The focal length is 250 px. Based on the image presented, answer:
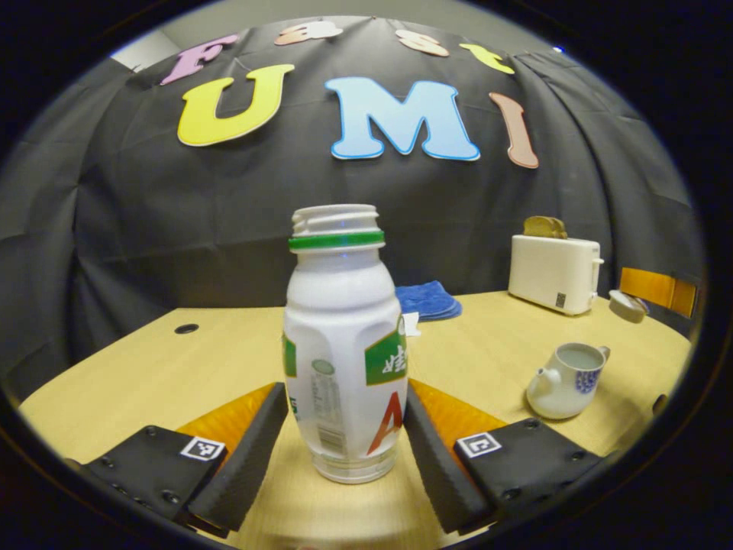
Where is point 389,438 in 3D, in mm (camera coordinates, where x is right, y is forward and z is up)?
(16, 103, -98)

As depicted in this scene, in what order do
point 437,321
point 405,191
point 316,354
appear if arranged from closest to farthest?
point 316,354, point 437,321, point 405,191

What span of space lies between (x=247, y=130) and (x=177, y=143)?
237 mm

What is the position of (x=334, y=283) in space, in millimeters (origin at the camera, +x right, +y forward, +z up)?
(-12, 87, -3)

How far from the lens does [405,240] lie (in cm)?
54.9

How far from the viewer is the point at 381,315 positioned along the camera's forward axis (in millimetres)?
90

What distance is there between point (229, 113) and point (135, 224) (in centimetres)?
46.5

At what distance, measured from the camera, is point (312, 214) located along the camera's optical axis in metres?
0.089

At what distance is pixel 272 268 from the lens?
1.749ft

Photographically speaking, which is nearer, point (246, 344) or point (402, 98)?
point (246, 344)

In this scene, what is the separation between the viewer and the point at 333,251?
8.7 cm

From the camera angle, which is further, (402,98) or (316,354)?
(402,98)

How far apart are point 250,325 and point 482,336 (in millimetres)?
447

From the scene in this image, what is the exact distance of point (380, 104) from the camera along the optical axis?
1.562ft

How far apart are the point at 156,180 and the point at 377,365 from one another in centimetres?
78.2

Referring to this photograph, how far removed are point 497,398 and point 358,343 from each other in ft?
0.746

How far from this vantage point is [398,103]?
0.478 metres

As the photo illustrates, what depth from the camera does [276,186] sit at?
1.636ft

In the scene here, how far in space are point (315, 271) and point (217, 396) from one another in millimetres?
263

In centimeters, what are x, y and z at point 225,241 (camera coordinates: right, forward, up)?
(-33.5, 51.1, 9.5)

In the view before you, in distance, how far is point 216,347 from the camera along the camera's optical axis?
347 millimetres

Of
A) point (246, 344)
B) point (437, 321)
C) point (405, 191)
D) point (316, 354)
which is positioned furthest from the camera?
point (405, 191)

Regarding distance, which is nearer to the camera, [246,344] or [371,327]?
[371,327]
